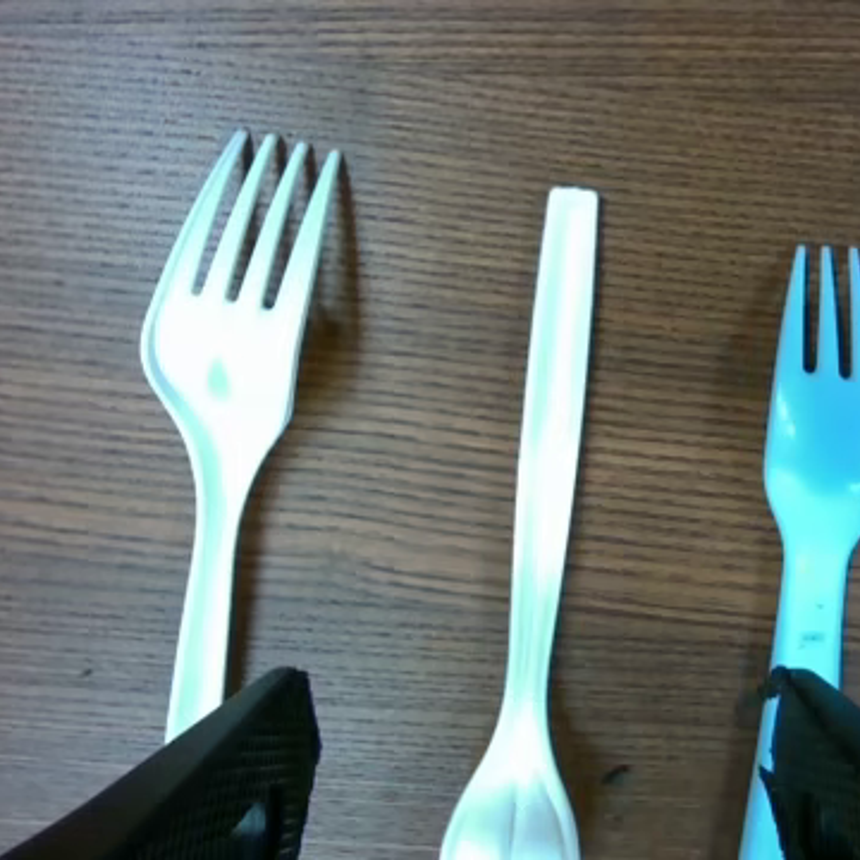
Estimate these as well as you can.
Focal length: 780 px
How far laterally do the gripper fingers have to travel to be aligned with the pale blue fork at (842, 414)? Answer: Best guess: 2.1 inches right.
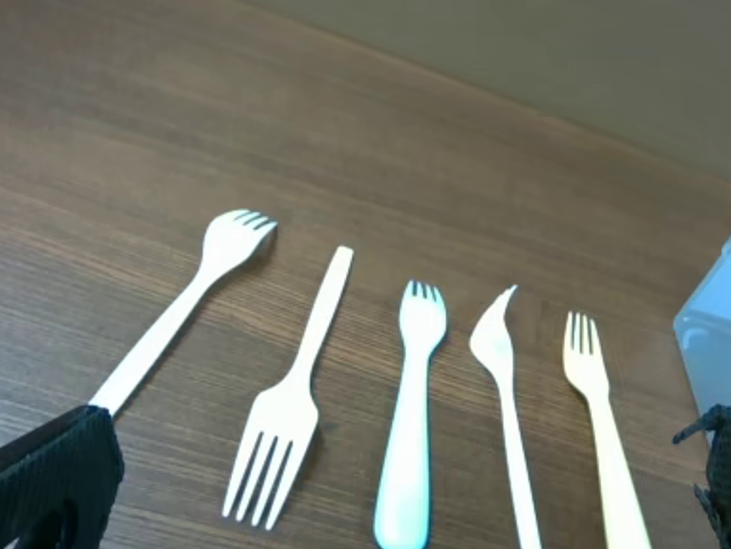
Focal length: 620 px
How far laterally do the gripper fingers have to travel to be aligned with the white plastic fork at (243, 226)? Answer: Best guess: 3.7 inches left.
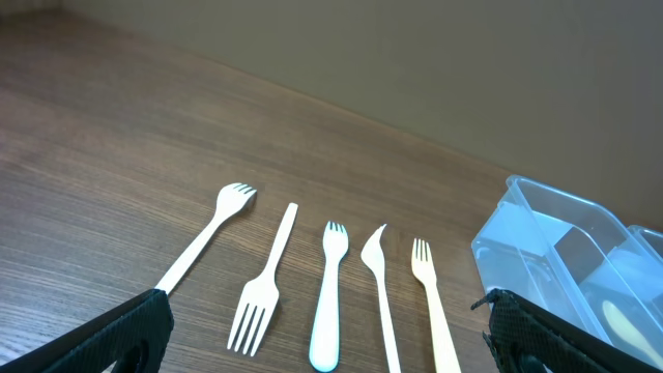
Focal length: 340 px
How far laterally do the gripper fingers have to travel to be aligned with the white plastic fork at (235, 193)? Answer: Best guess: 3.8 inches left.
